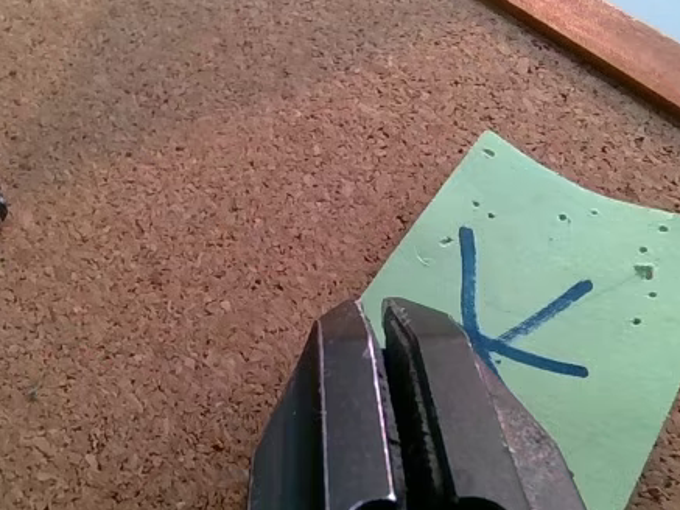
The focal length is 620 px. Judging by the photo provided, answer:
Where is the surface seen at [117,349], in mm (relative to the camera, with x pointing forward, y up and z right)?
(114, -18, -43)

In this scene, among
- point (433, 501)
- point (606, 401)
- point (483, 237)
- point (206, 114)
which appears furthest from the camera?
point (206, 114)

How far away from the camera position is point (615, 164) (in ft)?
0.447

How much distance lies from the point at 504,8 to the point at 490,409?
0.129 metres

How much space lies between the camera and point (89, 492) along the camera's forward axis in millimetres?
99

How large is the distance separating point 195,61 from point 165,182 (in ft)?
0.133

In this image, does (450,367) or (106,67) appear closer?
(450,367)

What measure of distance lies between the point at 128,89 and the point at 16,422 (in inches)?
3.43

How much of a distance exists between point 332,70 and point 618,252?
0.079 m

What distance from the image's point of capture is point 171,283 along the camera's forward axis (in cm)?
12.2

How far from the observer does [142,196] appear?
13.5 centimetres

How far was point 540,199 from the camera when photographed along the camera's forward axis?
0.131m

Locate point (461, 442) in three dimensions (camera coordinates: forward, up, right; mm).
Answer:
(64, -20, 13)

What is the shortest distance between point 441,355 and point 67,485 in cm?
6.9

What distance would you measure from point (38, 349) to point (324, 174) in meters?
0.069

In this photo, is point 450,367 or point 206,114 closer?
point 450,367

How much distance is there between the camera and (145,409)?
4.22 inches

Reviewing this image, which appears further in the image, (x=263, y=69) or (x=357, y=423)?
(x=263, y=69)

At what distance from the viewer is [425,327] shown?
87mm

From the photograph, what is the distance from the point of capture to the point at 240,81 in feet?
0.507

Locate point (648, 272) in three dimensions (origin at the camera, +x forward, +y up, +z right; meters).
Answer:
(0.120, -0.004, 0.058)

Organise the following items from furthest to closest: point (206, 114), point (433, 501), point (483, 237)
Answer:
point (206, 114) → point (483, 237) → point (433, 501)

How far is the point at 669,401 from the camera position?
10.5 centimetres
